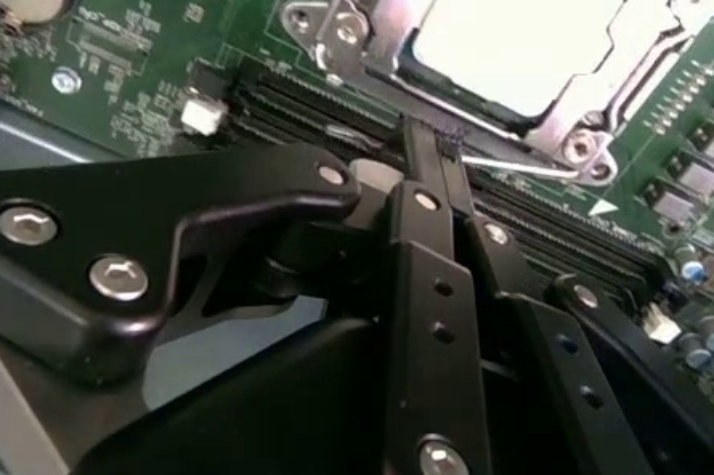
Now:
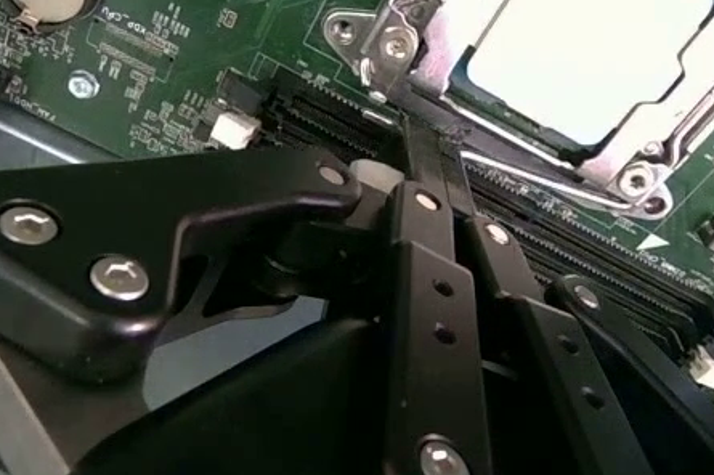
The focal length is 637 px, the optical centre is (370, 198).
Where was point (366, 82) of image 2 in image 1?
[323, 66]
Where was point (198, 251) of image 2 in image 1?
on the gripper
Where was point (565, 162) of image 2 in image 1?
[512, 134]
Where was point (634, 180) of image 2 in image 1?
[578, 148]
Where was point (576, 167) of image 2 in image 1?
[523, 138]
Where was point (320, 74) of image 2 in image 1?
[281, 61]
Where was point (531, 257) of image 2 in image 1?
hidden
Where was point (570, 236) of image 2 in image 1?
[524, 205]
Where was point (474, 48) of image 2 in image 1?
[418, 30]
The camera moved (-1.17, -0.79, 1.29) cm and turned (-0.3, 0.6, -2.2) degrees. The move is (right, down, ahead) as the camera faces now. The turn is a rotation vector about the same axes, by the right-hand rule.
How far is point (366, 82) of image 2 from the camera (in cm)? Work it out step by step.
Same point in image 1: (323, 66)
Lens distortion: small
Without the rotation = (323, 66) rotated by (0.3, -0.6, 2.2) degrees = (321, 61)
Shift in x = 321 − 366 = -45 px
Pixels from centre = 321 − 370 = -49 px
Depth = (focal length × move right − pixels from centre × move ahead) / shift = (637 × (-1.17) − (-49) × 1.29) / (-45) = (-745.29 − (-63.21)) / (-45) = -682.08 / (-45) = 15.2 cm
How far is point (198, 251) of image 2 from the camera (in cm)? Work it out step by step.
Same point in image 1: it moves with the camera, so can't triangulate
Depth by eye ≈ 8.9 cm
